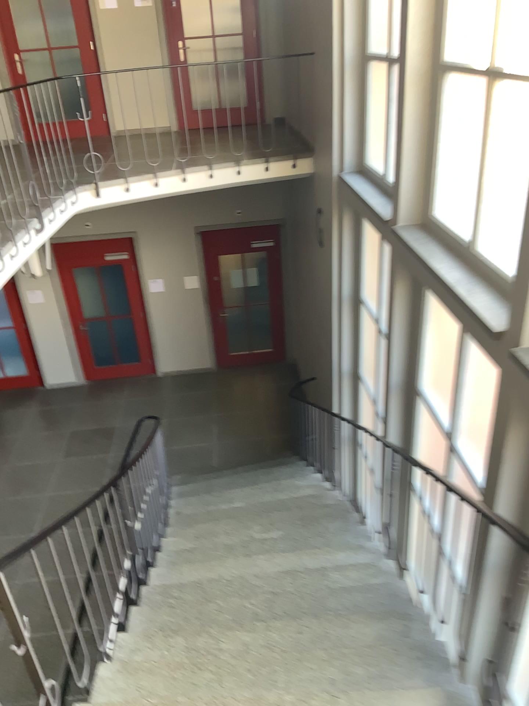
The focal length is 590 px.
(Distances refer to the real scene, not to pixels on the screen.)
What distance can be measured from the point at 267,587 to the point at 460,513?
1499 millimetres

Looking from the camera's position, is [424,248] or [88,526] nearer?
[88,526]

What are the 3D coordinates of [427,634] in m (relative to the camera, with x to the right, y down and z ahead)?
(0.77, 1.34, 2.81)

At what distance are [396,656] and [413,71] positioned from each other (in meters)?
3.02

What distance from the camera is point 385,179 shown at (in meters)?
4.47

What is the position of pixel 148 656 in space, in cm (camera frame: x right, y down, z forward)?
(-56, 146, 284)

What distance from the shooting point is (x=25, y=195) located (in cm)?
425

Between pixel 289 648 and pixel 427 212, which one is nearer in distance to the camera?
pixel 289 648

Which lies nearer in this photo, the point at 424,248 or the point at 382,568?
the point at 424,248

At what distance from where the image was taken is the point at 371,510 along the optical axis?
4.53m

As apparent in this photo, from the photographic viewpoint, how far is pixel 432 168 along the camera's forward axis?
3.56m

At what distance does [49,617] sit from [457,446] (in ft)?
7.63

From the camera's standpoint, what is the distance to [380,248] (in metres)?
4.24

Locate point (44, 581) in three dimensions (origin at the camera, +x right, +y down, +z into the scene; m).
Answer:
(-0.82, 0.86, 2.20)

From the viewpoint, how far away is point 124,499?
3.40m

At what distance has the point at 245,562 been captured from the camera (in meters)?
4.03

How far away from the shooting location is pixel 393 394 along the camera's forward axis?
4367mm

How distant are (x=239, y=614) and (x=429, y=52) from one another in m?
3.25

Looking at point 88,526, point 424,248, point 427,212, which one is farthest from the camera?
point 427,212

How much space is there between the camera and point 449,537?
8.57 feet

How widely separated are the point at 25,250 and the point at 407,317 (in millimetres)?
2719

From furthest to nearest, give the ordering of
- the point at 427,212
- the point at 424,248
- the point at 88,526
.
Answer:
the point at 427,212, the point at 424,248, the point at 88,526

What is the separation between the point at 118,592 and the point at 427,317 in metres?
2.44
